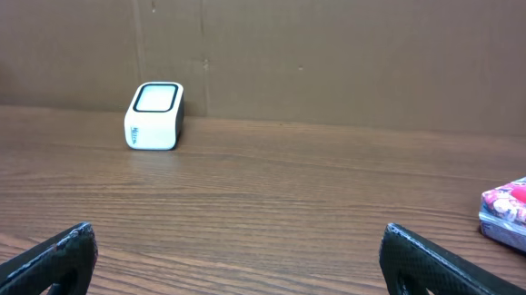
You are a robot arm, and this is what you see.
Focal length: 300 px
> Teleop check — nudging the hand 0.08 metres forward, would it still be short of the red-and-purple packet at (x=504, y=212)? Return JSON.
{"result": true}
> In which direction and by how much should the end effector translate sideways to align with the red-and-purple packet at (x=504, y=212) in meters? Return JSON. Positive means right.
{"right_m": 0.281}
